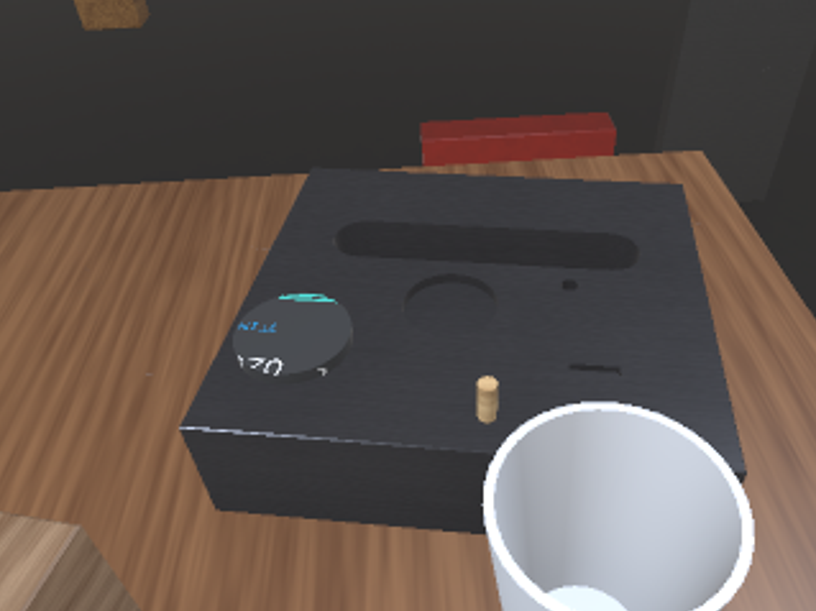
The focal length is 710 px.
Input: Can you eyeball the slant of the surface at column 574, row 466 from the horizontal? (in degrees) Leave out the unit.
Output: 83
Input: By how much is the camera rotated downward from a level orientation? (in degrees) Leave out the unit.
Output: 41
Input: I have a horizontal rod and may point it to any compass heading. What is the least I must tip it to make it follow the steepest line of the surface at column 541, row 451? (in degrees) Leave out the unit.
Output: 83
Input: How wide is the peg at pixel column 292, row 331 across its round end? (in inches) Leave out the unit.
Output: 1.9
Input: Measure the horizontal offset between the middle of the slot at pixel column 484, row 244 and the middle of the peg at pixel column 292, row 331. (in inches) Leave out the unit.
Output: 4.2
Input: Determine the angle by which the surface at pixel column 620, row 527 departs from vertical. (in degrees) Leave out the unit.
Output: 7
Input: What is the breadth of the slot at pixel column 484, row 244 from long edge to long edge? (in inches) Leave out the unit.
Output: 1.2
